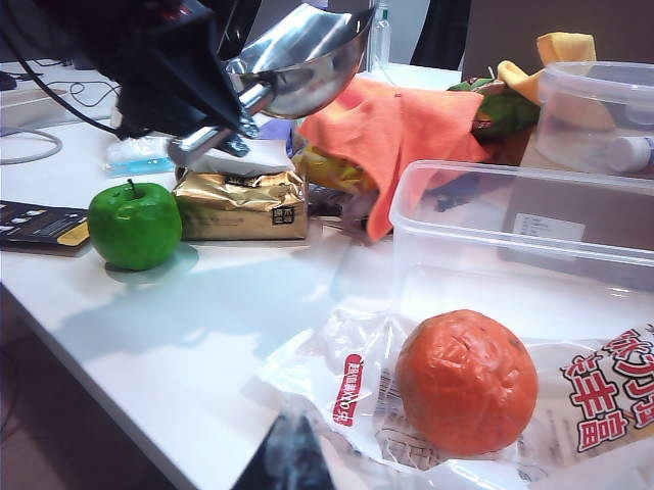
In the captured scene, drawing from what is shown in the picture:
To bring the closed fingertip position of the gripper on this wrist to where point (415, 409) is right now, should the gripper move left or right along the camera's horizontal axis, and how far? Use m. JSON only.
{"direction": "right", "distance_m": 0.053}

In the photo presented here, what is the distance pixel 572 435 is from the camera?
24.6 cm

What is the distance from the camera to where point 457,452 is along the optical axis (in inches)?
9.58

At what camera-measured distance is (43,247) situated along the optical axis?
0.470 metres

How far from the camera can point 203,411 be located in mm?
292

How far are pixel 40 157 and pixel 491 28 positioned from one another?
705mm

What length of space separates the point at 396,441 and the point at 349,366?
5.4 centimetres

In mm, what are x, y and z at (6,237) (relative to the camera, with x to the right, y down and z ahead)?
(-328, -6, 470)

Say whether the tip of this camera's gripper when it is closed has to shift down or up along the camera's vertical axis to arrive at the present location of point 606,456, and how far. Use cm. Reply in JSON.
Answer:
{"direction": "down", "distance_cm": 6.1}

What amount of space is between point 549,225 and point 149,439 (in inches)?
14.46

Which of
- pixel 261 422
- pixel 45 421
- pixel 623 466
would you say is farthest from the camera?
pixel 45 421

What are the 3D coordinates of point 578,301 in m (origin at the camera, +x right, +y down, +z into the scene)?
(0.170, 0.040, 0.323)

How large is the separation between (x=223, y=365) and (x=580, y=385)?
22.6 centimetres

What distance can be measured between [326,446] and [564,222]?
297mm

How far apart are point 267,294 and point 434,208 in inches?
6.99

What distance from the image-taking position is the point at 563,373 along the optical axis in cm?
26.9

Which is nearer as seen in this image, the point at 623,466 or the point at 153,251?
the point at 623,466

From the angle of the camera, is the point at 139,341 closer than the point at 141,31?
No

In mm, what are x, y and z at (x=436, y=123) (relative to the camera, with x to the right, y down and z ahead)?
(99, -115, 443)

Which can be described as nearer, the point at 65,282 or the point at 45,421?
the point at 65,282

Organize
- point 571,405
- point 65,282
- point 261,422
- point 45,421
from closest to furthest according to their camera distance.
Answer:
point 571,405 < point 261,422 < point 65,282 < point 45,421

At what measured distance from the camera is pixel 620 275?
293 mm

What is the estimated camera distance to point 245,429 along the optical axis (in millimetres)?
281

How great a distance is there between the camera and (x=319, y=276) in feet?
1.432

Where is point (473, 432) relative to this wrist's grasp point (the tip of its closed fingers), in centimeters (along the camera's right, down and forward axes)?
(7.9, 5.7, 13.7)

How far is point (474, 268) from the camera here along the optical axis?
327 millimetres

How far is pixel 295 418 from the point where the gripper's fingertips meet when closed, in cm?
19.8
